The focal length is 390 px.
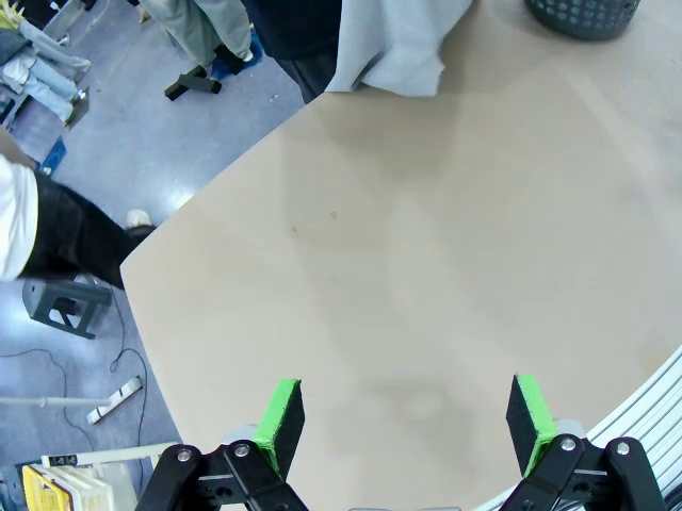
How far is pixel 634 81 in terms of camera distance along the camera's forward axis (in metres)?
0.399

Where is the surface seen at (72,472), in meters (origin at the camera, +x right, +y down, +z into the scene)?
(-1.047, 0.828, 1.080)

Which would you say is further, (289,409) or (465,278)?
(465,278)

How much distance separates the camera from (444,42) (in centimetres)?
51.3

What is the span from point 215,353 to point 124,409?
5.271ft

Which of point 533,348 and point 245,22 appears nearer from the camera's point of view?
point 533,348

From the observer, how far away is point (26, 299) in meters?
1.523

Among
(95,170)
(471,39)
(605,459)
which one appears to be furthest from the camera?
(95,170)

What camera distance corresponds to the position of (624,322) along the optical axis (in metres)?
0.353

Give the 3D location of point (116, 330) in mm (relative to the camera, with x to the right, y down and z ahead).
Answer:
(-1181, 368, 1778)

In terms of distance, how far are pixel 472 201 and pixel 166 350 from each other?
0.491 metres

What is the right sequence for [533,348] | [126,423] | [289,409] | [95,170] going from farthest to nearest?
[95,170] > [126,423] > [533,348] > [289,409]

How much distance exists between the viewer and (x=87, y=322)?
72.37 inches

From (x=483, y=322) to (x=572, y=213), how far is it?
17.2 cm

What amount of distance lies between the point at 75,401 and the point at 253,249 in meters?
1.593

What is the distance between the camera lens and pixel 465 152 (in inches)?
18.25

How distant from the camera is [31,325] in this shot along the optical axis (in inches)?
83.44

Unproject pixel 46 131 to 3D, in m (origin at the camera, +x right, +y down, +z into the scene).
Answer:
(-2.697, -1.189, 2.653)

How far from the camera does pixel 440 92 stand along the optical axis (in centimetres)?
49.4

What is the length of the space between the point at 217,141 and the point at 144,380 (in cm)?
123.6

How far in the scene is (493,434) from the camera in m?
0.378

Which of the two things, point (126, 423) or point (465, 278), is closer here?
point (465, 278)

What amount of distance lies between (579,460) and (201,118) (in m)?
2.135
